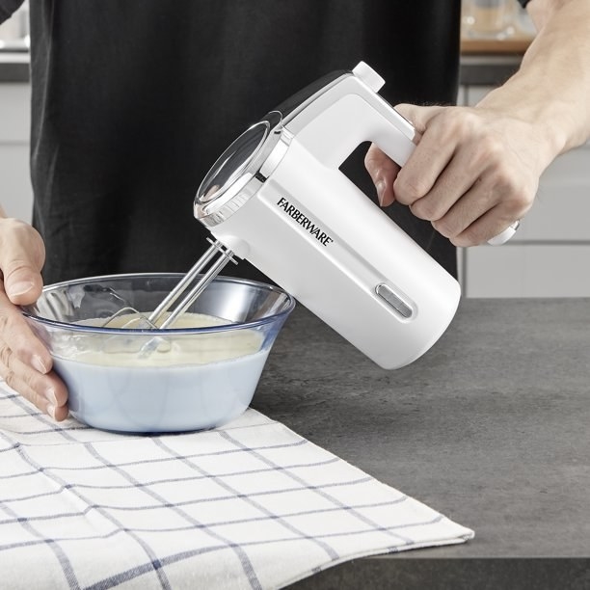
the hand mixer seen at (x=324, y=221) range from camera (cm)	108
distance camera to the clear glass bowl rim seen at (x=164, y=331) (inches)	42
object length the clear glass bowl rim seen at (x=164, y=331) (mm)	187
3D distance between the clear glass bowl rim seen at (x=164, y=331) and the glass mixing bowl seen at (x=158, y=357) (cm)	3
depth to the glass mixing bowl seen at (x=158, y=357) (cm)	109
